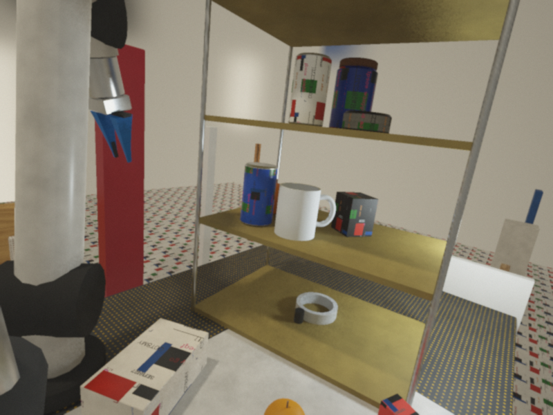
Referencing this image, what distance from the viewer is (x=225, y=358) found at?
21.99 inches

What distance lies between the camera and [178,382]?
45.2cm

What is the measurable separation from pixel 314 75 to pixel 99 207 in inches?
53.71

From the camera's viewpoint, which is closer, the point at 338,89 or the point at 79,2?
the point at 79,2

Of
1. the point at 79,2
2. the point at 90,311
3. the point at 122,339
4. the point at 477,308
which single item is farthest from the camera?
the point at 477,308

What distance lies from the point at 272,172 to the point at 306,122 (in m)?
0.114

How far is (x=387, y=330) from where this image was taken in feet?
2.222

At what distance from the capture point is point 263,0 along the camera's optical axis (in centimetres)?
51.9

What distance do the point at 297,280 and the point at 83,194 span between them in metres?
0.577

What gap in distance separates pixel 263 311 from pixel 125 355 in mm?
308

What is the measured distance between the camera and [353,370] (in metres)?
0.551

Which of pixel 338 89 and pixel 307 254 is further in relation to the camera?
pixel 338 89

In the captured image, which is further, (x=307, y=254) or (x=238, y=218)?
(x=238, y=218)

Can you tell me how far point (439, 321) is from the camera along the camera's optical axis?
756 millimetres

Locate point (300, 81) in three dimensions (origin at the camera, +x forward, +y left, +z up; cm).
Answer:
(54.6, -4.2, 22.2)

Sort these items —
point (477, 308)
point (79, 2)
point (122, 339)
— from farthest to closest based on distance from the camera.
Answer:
1. point (477, 308)
2. point (122, 339)
3. point (79, 2)

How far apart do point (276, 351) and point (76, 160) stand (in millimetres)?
457

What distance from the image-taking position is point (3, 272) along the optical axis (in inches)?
16.11

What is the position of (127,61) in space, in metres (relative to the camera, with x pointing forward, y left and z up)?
(1.408, 0.674, 0.662)

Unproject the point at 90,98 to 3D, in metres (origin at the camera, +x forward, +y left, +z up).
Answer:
(0.623, 0.372, 0.218)

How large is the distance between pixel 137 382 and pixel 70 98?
1.251 feet

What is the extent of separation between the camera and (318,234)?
621 mm

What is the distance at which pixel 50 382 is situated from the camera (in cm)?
43.0
